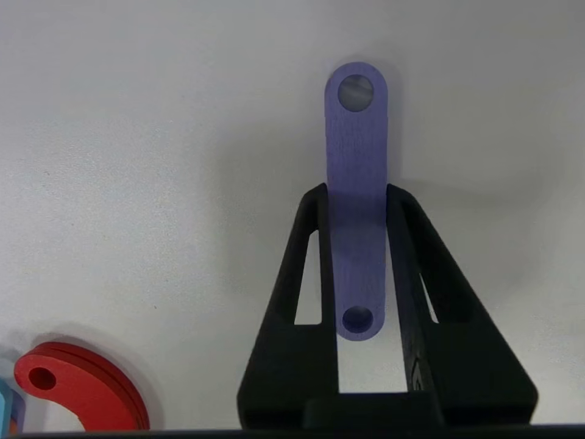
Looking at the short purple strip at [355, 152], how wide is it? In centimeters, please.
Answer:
1.6 cm
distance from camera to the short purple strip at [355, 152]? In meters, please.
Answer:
0.107 m
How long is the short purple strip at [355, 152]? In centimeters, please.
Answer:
8.1 cm
